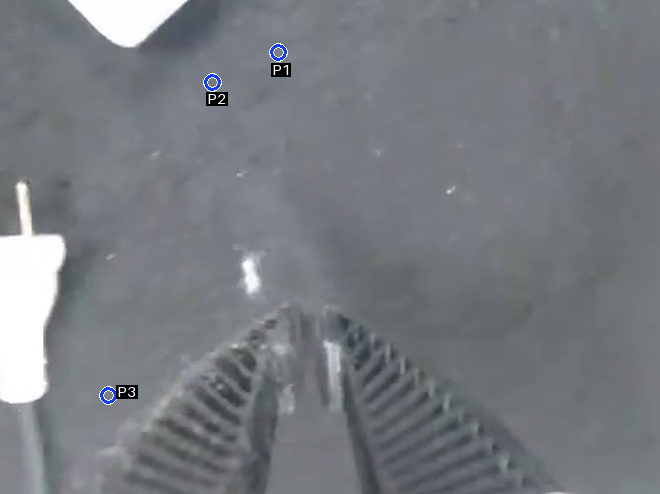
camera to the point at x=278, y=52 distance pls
~15.1 cm
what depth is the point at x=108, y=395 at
~16.2 cm
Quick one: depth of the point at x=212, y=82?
~14.9 cm
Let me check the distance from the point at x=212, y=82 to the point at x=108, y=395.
~7.9 cm
